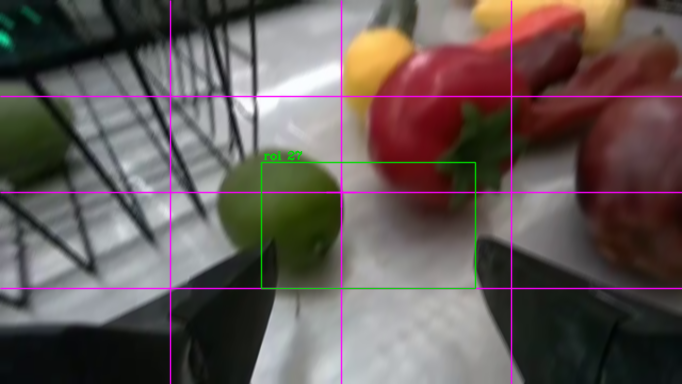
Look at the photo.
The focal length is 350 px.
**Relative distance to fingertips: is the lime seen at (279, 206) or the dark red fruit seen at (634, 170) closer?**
The lime

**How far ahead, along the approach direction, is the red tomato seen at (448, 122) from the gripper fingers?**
Approx. 0.036m

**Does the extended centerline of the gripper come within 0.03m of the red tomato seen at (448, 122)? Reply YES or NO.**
NO

